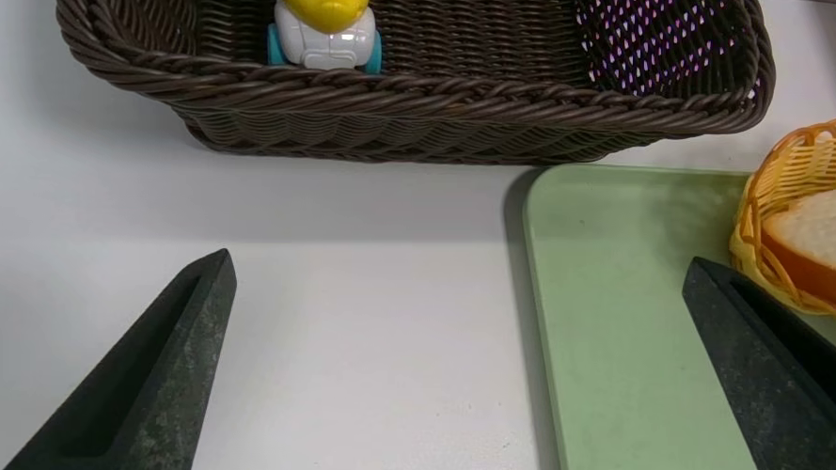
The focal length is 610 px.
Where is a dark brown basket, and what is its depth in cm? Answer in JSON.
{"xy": [573, 54], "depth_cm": 37.4}
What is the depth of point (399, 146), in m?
0.312
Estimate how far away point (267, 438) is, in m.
0.270
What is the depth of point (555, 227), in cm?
33.5
